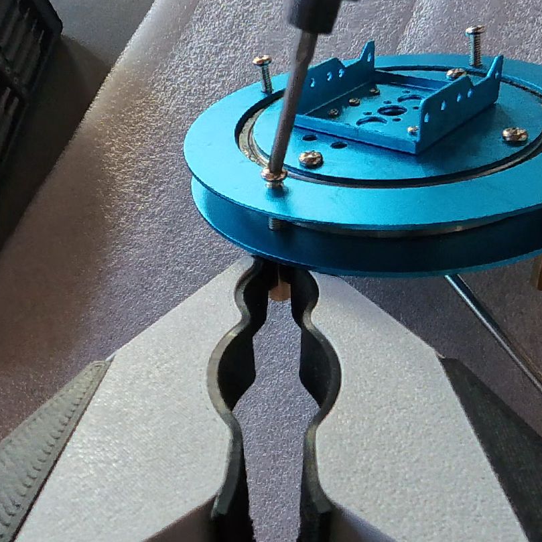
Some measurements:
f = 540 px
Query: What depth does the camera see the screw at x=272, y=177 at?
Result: around 126 millimeters
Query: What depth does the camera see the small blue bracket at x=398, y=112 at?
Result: around 145 millimeters
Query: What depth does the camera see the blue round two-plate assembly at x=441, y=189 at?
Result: around 117 millimeters
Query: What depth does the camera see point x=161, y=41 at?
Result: around 242 millimeters
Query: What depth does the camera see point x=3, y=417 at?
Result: around 183 millimeters
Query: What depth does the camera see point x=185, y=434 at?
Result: around 80 millimeters
